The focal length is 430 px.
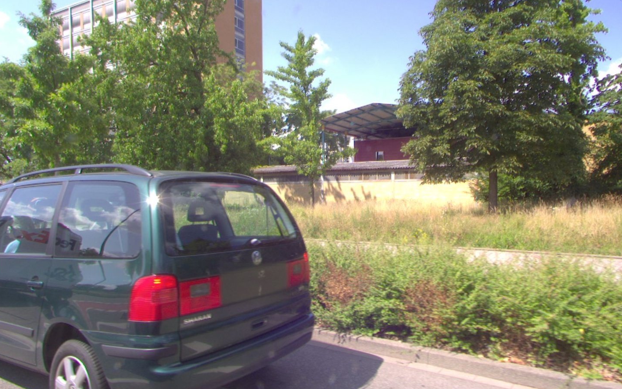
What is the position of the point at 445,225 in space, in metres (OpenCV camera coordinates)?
(3.80, 0.85, 11.72)

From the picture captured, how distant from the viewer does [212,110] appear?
2064 cm

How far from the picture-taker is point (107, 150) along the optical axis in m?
24.6

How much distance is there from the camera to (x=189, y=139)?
21604 mm

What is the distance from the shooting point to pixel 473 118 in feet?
45.5

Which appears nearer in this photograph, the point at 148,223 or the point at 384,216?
the point at 148,223

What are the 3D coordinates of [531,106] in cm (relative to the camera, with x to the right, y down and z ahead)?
(757, -289, 1421)

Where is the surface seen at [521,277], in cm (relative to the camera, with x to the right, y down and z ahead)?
(246, 93, 483)

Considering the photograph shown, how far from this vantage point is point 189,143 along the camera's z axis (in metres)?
21.4

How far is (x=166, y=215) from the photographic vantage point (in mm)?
2617

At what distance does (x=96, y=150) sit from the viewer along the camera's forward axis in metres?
22.0

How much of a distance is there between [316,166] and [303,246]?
1537cm

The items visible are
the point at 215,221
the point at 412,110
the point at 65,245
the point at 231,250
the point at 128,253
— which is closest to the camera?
the point at 65,245

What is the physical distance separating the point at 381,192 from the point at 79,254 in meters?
25.7

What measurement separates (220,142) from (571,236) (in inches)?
616

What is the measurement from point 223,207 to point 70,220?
59.9 inches

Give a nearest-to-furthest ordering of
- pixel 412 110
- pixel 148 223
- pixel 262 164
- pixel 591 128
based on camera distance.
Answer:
pixel 148 223
pixel 412 110
pixel 591 128
pixel 262 164

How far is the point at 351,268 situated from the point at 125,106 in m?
19.3

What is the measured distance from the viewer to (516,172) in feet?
49.5

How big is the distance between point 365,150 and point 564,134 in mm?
40793

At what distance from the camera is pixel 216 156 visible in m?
25.9

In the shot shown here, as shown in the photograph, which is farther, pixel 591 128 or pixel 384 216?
pixel 591 128

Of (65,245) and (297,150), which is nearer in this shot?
(65,245)
